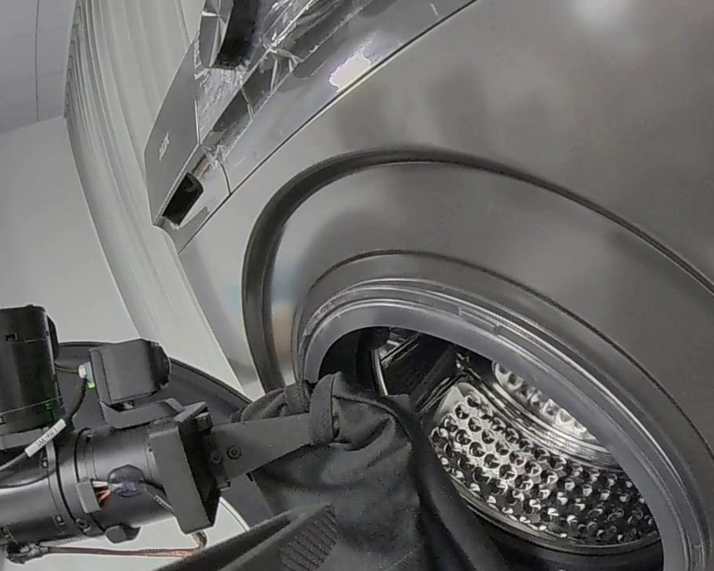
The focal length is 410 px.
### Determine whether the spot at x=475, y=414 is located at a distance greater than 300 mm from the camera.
yes

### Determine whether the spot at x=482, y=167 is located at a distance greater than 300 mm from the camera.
no

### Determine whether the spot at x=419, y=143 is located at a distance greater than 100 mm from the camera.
yes

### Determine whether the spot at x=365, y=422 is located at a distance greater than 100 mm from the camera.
yes

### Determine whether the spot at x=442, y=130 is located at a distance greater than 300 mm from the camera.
no

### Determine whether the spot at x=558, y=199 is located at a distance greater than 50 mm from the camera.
yes

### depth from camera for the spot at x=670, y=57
80 mm

